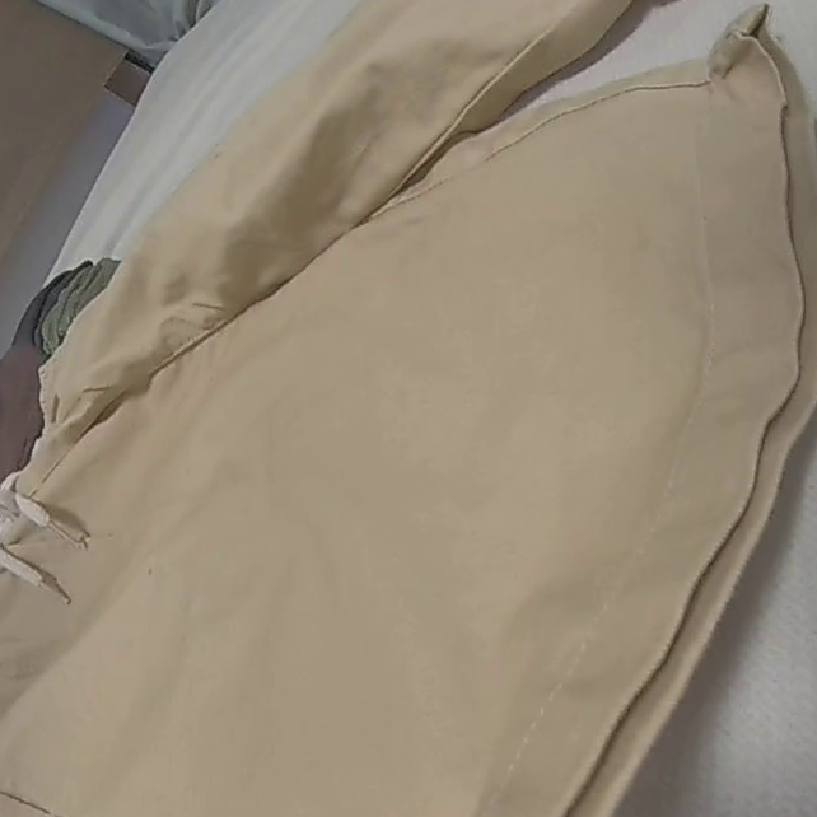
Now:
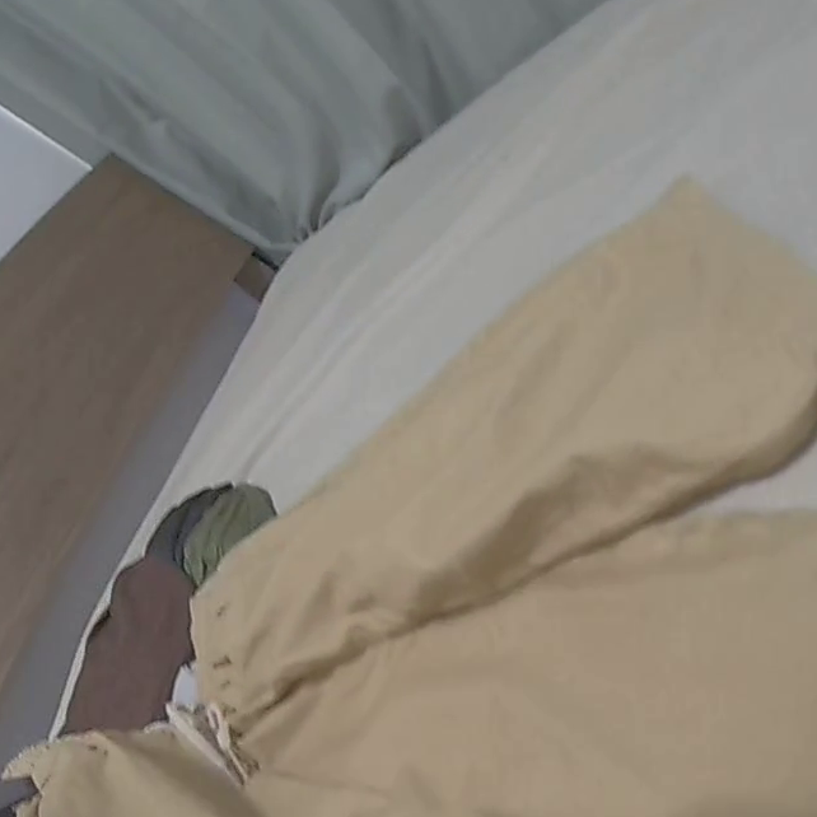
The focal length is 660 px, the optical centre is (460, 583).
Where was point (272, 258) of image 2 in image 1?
[147, 59]
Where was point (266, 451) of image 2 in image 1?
[128, 225]
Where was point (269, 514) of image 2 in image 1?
[116, 269]
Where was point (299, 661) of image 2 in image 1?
[112, 363]
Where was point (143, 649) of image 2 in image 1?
[3, 433]
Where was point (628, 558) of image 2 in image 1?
[431, 161]
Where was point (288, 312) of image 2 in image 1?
[160, 102]
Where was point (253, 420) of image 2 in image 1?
[119, 205]
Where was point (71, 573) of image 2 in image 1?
out of view
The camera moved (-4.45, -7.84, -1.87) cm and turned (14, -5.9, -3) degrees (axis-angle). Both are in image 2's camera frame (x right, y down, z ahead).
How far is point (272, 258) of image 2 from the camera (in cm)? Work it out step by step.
Match in image 1: (147, 59)
Lens distortion: too large to triangulate
Depth ≈ 136.2 cm
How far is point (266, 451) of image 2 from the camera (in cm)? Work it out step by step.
Match in image 1: (128, 225)
Lens distortion: too large to triangulate
Depth ≈ 69.9 cm
